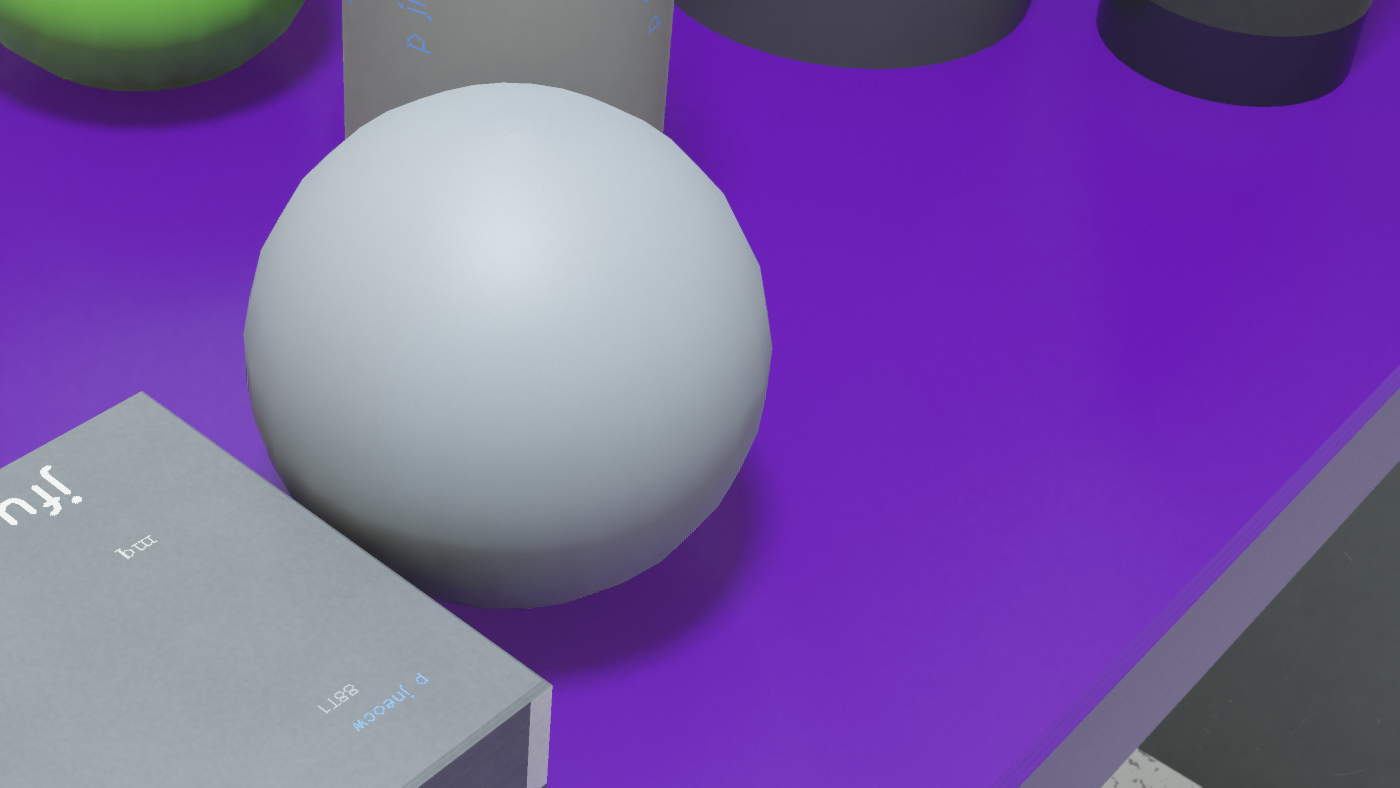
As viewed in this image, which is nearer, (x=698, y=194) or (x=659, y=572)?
(x=698, y=194)

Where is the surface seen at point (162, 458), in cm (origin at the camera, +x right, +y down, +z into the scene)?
(-6.6, 0.8, 27.0)

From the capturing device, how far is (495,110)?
0.265 meters

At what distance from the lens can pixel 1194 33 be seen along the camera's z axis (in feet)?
1.322

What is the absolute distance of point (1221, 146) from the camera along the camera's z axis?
39.7 centimetres

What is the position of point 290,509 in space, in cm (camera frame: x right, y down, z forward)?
(-4.9, 1.4, 26.5)

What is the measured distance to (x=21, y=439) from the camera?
31.1cm

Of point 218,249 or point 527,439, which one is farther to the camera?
point 218,249

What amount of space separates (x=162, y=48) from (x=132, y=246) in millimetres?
34

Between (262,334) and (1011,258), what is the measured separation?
5.71 inches

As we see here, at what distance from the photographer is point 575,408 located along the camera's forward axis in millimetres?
252

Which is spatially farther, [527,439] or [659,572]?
[659,572]

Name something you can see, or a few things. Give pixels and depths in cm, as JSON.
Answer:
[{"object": "ball", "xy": [508, 344], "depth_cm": 25.0}]

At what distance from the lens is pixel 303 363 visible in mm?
258

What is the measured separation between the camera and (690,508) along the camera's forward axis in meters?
0.270

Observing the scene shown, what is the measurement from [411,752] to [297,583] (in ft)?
0.095

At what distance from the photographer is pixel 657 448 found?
0.259 meters

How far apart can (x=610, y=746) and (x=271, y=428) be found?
0.189 feet
